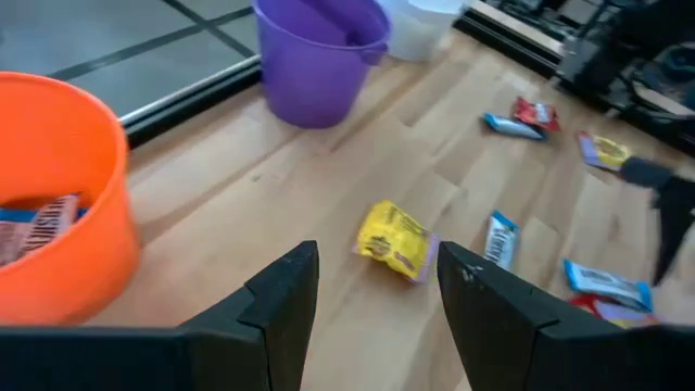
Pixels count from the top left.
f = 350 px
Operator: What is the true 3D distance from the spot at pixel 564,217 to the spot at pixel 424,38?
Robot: roughly 317 millimeters
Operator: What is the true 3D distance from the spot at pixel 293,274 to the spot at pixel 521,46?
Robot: roughly 730 millimeters
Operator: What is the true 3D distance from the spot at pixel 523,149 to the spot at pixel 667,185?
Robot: roughly 207 millimeters
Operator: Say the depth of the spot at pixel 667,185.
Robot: roughly 289 millimeters
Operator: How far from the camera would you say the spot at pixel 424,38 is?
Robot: roughly 523 millimeters
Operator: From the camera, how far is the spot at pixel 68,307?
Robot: roughly 219 millimeters
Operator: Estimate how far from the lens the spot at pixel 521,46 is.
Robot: roughly 653 millimeters
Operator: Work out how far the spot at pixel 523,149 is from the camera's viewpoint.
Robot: roughly 486 millimeters
